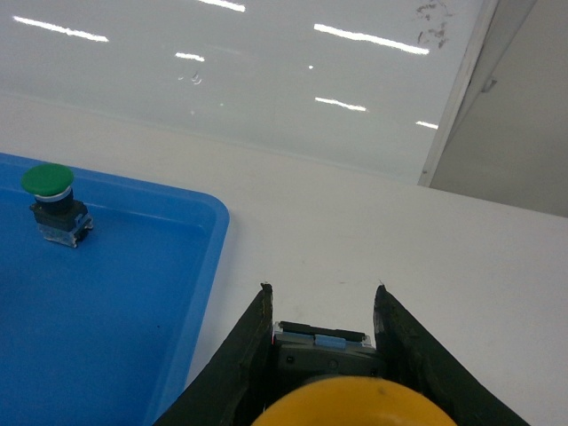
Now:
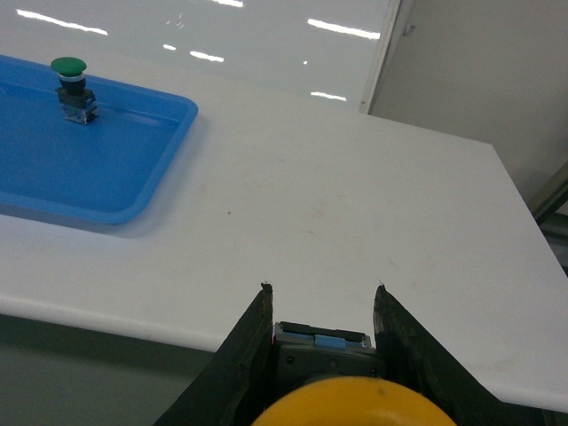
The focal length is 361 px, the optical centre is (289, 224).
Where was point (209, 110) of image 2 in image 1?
[241, 202]
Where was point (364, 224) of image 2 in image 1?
hidden
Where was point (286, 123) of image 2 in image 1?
[337, 216]
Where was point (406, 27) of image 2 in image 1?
[486, 85]
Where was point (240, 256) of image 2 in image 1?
out of view
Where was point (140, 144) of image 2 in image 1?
[151, 275]
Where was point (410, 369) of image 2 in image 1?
on the gripper
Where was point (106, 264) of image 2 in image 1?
out of view
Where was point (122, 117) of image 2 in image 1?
[126, 227]
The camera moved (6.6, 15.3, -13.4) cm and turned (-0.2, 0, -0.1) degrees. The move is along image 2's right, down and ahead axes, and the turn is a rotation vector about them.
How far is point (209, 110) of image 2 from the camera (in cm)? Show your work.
In image 1: (241, 202)
Lens distortion: small
With the camera's turn undone = (241, 202) rotated by (0.2, 0, 0.1) degrees = (241, 201)
Parallax in y = 201 - 110 = 91 px
Pixels from centre = 201 - 224 = -23 px
Depth = (focal length × move down - pixels from centre × move ahead) / parallax = (361 × 15.3 - (-23) × (-13.4)) / 91 = (5523.3 - 308.2) / 91 = 5215.1 / 91 = 57.3 cm
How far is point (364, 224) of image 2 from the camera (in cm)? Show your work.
In image 1: hidden, so can't triangulate
Depth ≈ 46.0 cm
